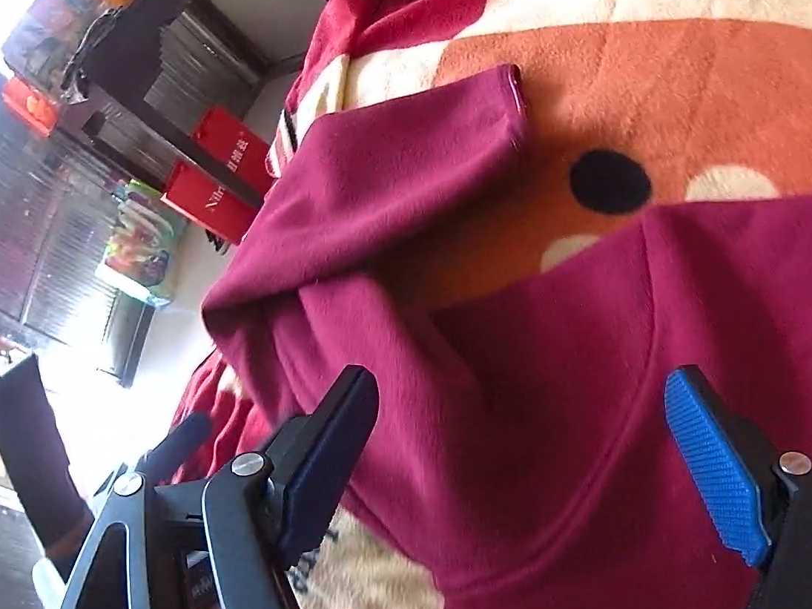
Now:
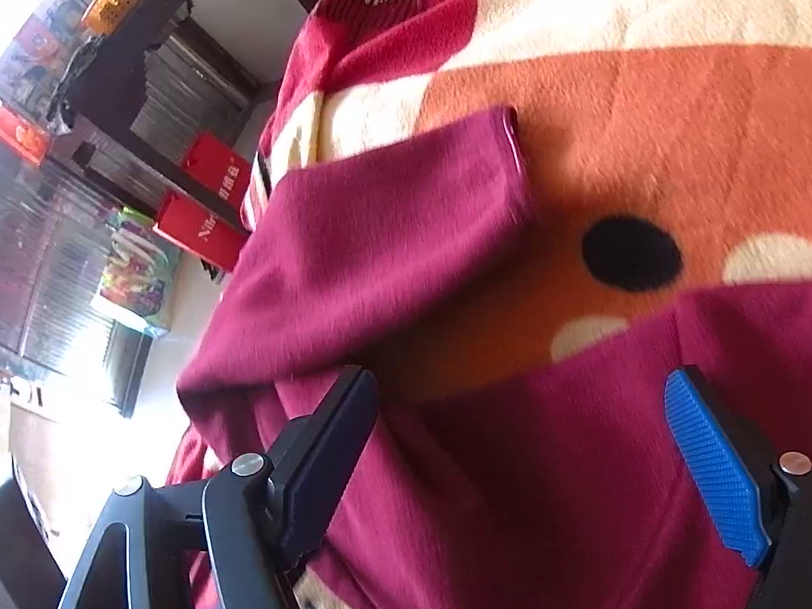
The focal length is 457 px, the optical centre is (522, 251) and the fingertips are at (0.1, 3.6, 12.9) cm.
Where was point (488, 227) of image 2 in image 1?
[493, 156]
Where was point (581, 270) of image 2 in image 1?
[568, 195]
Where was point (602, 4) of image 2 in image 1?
out of view
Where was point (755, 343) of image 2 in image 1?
[710, 250]
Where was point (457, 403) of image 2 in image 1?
[459, 306]
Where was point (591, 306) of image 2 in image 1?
[576, 226]
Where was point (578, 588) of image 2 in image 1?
[556, 469]
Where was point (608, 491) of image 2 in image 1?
[586, 379]
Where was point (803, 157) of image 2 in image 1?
[753, 106]
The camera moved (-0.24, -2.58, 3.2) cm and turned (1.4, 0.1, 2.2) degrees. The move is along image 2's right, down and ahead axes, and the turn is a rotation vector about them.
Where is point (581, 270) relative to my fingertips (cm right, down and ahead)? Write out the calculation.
Same point in image 1: (568, 195)
Lens distortion: small
Without the rotation = (568, 195) rotated by (-1.4, -0.1, -2.2) degrees = (565, 205)
Disparity in y = 205 − 270 = -65 px
Pixels from centre = 205 − 251 = -46 px
Depth = (focal length × move down − pixels from centre × move ahead) ÷ disparity = (457 × (-2.58) − (-46) × 3.2) ÷ (-65) = (-1179.06 − (-147.2)) ÷ (-65) = -1031.86 ÷ (-65) = 15.9 cm
Right of the camera = (x − centre x) × depth ÷ focal length = (581 − 522) × 15.9 ÷ 457 = 2.1 cm
Down from the camera = (y − centre y) × depth ÷ focal length = (270 − 251) × 15.9 ÷ 457 = 0.7 cm
Offset = (right, down, depth) − fingertips = (2.1, 0.7, 15.9) − (0.1, 3.6, 12.9) = (2.0, -2.9, 3.0) cm
Is that point where the fingertips would close? no
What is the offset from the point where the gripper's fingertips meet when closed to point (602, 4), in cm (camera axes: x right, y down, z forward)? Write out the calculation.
Same point in image 1: out of view, so can't triangulate
Estimated depth ≈ 18.6 cm
Right of the camera ≈ 3.7 cm
Down from the camera ≈ -11.3 cm
Offset = (right, down, depth) − fingertips = (3.7, -11.3, 18.6) − (0.1, 3.6, 12.9) = (3.6, -14.9, 5.7) cm
Is that point where the fingertips would close? no
